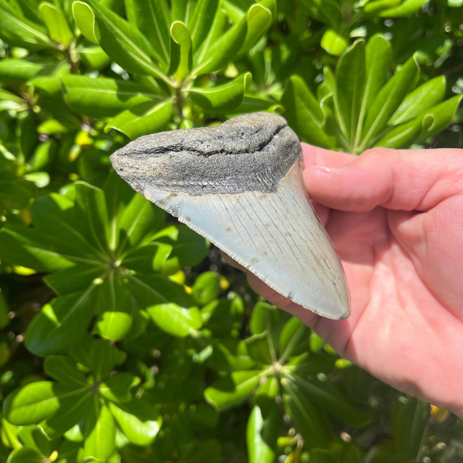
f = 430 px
extra depth of the point at x=306, y=340 over the green leaf seen at x=373, y=76 ... 5.8 centimeters
distance camera to the point at x=364, y=299 ... 27.5 centimeters
estimated depth of the point at x=76, y=305 ... 25.2 centimeters
the green leaf seen at x=373, y=76–the point at x=448, y=179 distance ... 7.9 centimeters
the point at x=448, y=179 camera range ... 24.3 centimeters
